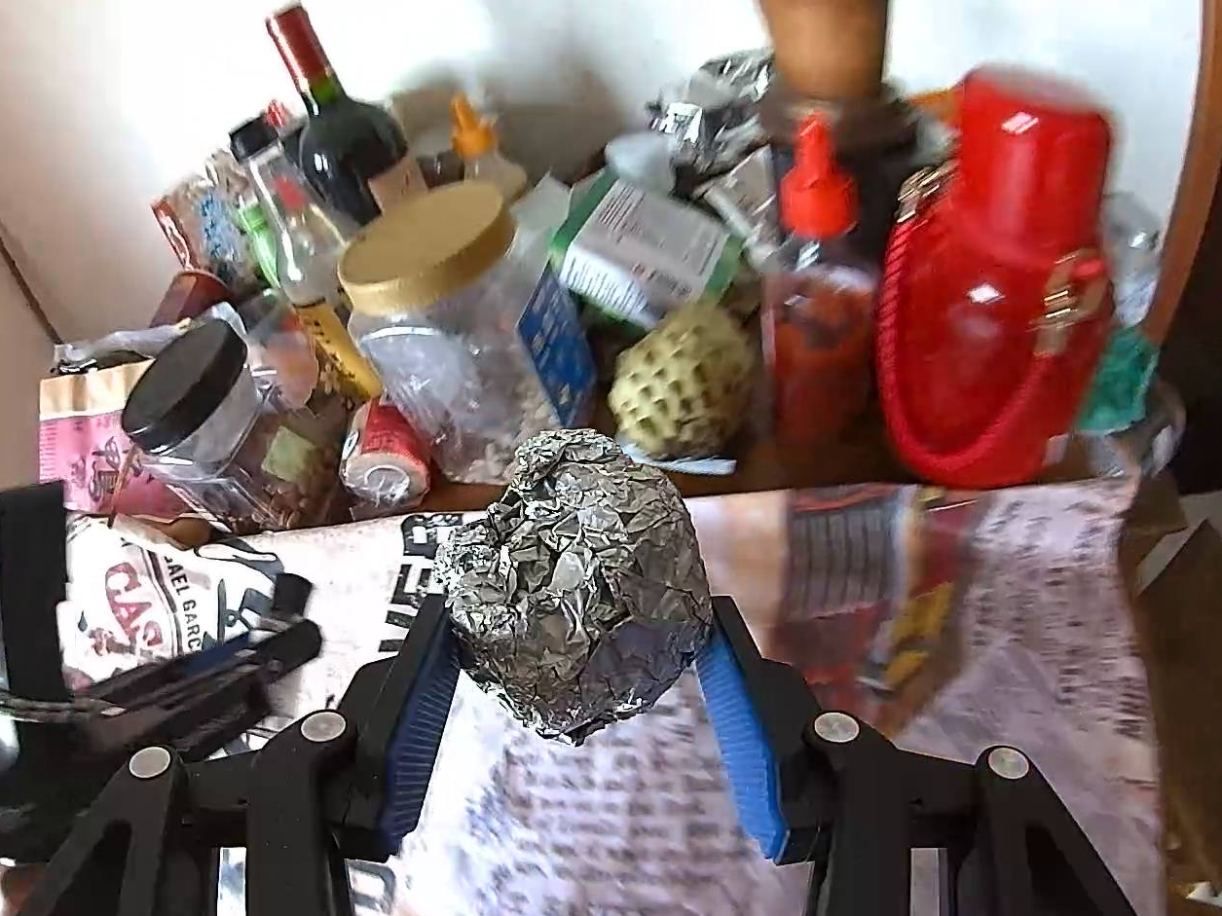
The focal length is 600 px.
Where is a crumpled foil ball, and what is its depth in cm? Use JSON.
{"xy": [579, 570], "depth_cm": 10.9}
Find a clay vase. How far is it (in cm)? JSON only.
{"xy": [823, 16], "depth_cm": 19.2}
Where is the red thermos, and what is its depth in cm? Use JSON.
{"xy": [998, 288], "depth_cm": 17.4}
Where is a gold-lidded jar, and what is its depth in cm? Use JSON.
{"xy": [443, 308], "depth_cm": 26.5}
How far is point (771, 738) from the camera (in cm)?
7.4
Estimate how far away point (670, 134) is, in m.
0.421
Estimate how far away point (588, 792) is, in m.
0.240
